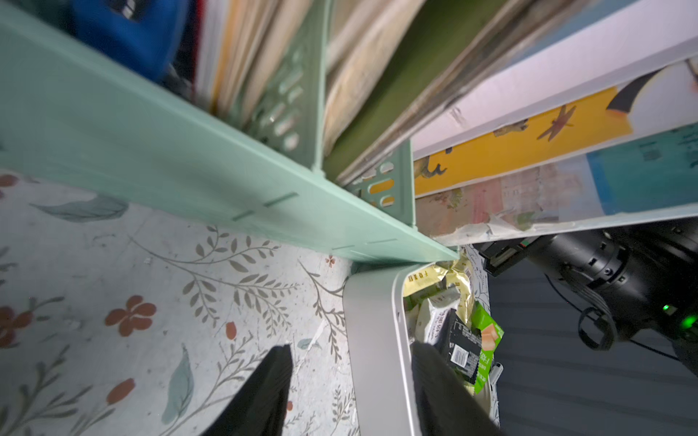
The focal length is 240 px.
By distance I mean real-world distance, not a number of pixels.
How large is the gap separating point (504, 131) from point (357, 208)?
136 millimetres

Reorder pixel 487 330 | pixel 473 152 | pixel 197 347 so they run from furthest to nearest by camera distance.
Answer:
pixel 487 330
pixel 473 152
pixel 197 347

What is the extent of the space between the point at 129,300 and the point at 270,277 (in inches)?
2.92

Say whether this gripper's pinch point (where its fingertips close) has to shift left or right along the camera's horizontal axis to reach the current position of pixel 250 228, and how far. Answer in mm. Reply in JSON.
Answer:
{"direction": "left", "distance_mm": 59}

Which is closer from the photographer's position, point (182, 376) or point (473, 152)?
point (182, 376)

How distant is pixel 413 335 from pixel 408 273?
72mm

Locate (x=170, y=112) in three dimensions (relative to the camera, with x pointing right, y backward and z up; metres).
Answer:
(-0.041, -0.056, 0.022)

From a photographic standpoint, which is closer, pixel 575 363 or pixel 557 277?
pixel 557 277

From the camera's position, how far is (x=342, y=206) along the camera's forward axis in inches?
3.96

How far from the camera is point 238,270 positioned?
15.4cm

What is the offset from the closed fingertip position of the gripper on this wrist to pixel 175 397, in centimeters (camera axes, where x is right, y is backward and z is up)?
(-8.5, -2.5, -3.3)

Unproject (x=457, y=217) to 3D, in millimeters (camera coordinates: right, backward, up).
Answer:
(78, -174, 0)

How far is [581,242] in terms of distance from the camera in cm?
20.0

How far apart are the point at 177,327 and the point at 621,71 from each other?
27.1cm

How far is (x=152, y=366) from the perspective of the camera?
11.6cm

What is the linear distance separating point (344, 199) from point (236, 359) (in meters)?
0.12

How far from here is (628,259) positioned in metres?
0.20

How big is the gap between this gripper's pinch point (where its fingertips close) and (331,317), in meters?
0.12

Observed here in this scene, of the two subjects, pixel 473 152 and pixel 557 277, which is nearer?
pixel 473 152

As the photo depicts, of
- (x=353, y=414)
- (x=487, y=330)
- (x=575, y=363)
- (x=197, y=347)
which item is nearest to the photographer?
(x=197, y=347)

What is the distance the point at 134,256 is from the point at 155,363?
1.95 inches

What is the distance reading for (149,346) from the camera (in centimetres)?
11.7

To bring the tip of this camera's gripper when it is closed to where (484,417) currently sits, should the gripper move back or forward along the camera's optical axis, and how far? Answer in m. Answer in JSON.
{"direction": "back", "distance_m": 0.035}

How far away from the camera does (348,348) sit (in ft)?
0.71

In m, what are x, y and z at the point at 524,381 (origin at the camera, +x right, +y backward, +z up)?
(0.395, -0.548, -0.345)

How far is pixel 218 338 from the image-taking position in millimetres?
140

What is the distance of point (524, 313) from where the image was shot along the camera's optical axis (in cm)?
59.6
